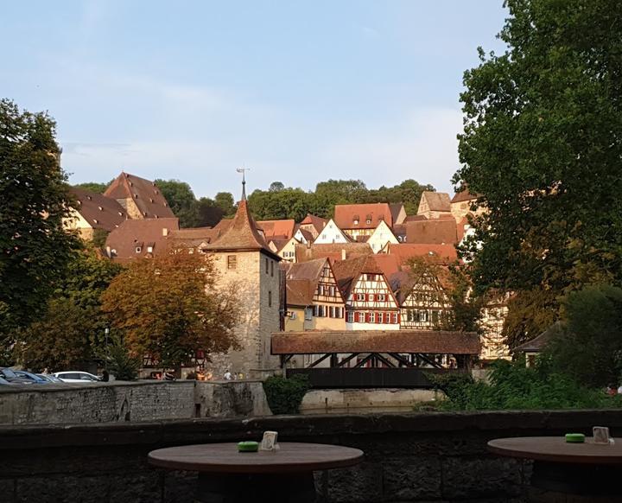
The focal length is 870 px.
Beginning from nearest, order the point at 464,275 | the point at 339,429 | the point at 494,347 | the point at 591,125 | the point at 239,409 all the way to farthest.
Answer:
the point at 339,429
the point at 591,125
the point at 464,275
the point at 239,409
the point at 494,347

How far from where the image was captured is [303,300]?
224 feet

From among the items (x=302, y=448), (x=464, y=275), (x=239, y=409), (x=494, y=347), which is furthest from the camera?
(x=494, y=347)

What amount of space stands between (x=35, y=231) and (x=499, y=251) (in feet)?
41.7

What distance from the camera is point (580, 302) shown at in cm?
2188

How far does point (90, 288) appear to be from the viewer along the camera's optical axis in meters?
51.5

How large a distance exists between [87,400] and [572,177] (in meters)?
12.5

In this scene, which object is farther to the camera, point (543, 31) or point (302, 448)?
point (543, 31)

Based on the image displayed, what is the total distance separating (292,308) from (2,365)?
28.9 m

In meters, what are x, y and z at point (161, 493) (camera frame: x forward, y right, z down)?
(6.00, -1.03, 1.66)

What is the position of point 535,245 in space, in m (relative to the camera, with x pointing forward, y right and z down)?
(25.92, 6.65, -0.17)

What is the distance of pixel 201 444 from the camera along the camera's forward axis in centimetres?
574

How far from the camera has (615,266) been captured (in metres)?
23.5

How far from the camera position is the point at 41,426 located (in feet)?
19.1

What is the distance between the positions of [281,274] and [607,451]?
5837cm

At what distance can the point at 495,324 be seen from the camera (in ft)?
206

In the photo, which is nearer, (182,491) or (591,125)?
(182,491)

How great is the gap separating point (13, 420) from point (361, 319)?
6004 centimetres

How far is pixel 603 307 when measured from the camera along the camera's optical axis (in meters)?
21.3

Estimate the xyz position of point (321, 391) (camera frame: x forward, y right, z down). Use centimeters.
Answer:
(4666, 58, 749)

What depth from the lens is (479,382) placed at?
709 inches

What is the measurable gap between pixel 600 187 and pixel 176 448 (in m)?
16.8

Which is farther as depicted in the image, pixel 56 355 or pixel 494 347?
pixel 494 347
